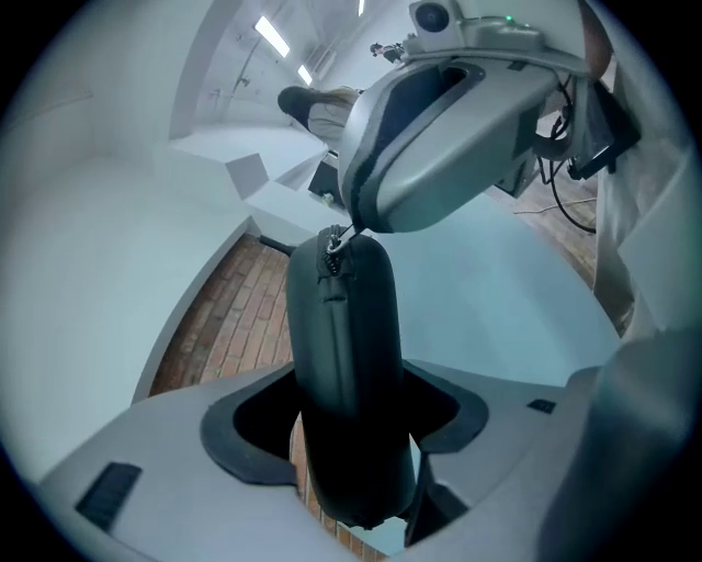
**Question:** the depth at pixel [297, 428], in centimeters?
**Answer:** 48.9 centimeters

